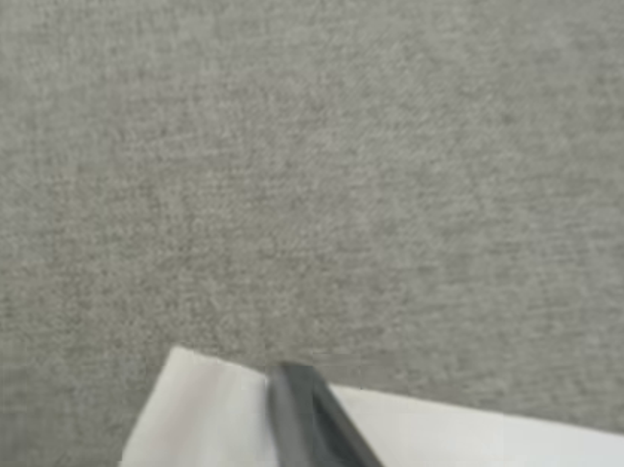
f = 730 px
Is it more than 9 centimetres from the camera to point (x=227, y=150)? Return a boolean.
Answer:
True
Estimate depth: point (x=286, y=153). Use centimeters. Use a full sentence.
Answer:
The camera sees point (x=286, y=153) at a depth of 13.7 centimetres.
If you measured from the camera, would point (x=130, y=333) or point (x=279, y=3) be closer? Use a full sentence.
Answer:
Comparing point (x=130, y=333) with point (x=279, y=3), the nearer to the camera is point (x=130, y=333).
